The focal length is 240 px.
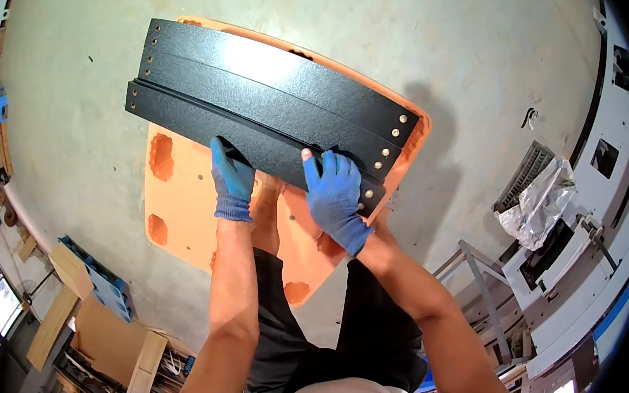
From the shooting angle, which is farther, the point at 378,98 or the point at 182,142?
the point at 182,142

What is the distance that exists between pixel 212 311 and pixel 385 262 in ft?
0.954

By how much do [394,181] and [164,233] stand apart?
1.129 meters

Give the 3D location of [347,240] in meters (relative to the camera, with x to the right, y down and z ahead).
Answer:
(0.058, 0.076, 0.407)

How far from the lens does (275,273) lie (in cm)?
51.4

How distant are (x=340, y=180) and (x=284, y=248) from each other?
689 millimetres

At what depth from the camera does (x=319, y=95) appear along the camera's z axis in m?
0.413

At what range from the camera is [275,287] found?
502mm

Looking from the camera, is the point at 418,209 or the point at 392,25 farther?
the point at 418,209

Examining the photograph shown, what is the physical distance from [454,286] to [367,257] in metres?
1.618

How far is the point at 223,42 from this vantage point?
0.360 meters

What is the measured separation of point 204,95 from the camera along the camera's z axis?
41.0cm

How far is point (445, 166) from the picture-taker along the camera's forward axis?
0.968 meters

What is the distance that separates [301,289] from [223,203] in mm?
948

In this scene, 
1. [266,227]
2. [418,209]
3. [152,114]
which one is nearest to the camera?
[152,114]

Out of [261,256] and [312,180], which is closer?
[312,180]

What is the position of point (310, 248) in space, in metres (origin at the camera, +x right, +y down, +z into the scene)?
(-0.014, 0.226, 1.029)

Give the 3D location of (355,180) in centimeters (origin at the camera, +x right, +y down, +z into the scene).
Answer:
(7.5, -2.9, 42.7)

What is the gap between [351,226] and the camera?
41.1 centimetres

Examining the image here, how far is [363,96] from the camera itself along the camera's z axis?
412mm

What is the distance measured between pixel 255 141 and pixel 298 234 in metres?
0.621

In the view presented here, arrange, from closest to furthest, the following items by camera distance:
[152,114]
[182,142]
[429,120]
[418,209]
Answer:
[152,114] → [429,120] → [182,142] → [418,209]

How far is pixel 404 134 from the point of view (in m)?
0.443
